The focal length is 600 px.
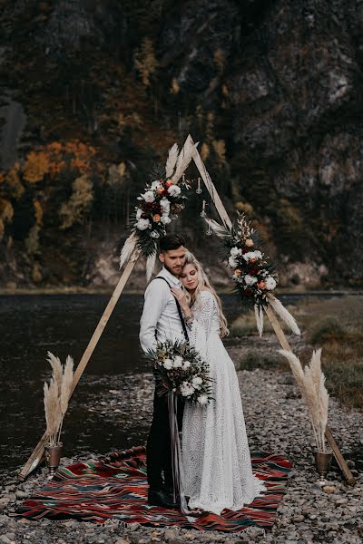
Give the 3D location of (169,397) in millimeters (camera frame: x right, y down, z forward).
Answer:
(-142, 1452, 6902)

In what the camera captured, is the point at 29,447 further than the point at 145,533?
Yes

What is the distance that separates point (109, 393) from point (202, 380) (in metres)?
8.84

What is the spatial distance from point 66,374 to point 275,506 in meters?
3.50

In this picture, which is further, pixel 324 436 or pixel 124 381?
pixel 124 381

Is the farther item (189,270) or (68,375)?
(68,375)

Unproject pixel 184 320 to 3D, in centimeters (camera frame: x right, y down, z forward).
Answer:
(4, 58, 712)

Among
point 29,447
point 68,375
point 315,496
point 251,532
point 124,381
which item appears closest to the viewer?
point 251,532

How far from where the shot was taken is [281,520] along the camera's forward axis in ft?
21.3

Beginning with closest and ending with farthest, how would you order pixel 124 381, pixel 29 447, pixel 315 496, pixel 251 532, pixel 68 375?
1. pixel 251 532
2. pixel 315 496
3. pixel 68 375
4. pixel 29 447
5. pixel 124 381

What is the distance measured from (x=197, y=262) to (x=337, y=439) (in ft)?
16.4

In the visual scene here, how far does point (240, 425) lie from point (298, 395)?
288 inches

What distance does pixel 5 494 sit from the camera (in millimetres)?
7562

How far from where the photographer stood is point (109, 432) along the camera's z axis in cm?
1123

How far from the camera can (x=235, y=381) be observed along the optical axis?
7.14 metres

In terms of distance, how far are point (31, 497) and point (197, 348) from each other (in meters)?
2.73

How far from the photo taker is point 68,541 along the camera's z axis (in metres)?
6.02

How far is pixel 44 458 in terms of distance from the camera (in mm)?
8859

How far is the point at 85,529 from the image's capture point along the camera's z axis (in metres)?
6.32

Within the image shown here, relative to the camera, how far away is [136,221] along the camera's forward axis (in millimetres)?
8367

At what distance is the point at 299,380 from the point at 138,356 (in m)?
14.3

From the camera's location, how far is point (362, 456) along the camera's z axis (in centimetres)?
921

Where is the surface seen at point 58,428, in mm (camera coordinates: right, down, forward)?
(-1769, 2252, 8594)
